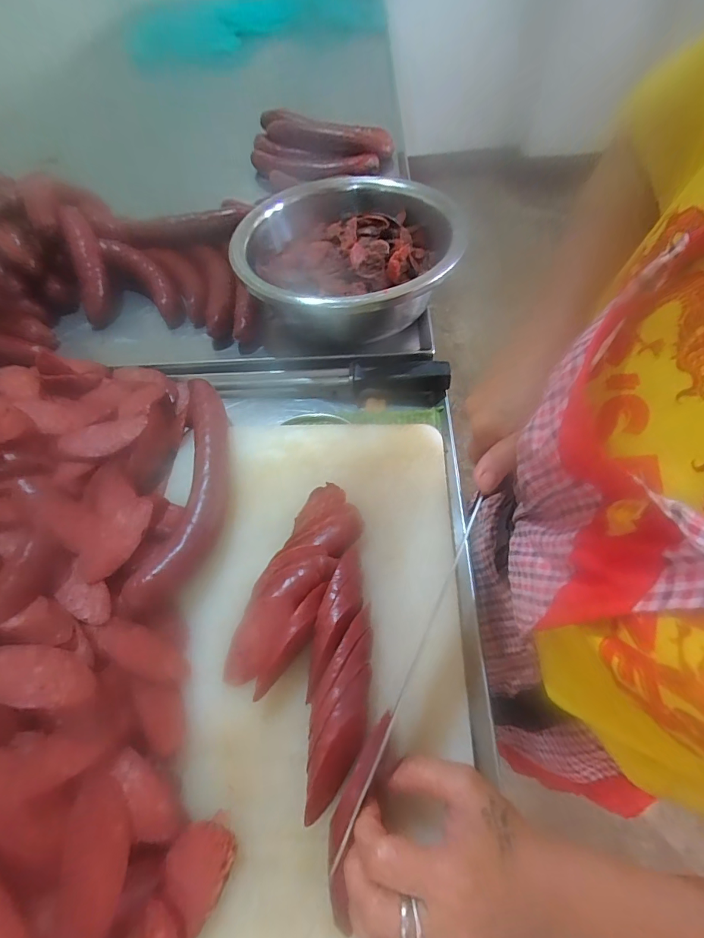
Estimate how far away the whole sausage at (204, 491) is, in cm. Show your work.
Edge pixels: (209, 383), (132, 618)
Real size ~ 24.6 cm
Size in the image = sqrt((209 - 132)**2 + (618 - 383)**2) = 247 px
Focal length ~ 420 px
Depth = focal length * real size / size in the image = 420 * 24.6 / 247 = 41.8 cm
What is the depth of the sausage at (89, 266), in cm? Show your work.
Edge pixels: (71, 206), (104, 326)
Real size ~ 17.8 cm
Size in the image = sqrt((104 - 71)**2 + (326 - 206)**2) = 124 px
Depth = focal length * real size / size in the image = 420 * 17.8 / 124 = 60.3 cm
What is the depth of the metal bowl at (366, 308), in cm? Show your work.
Edge pixels: (229, 252), (464, 252)
Real size ~ 31.9 cm
Size in the image = 464 - 229 = 235 px
Depth = focal length * real size / size in the image = 420 * 31.9 / 235 = 57.0 cm
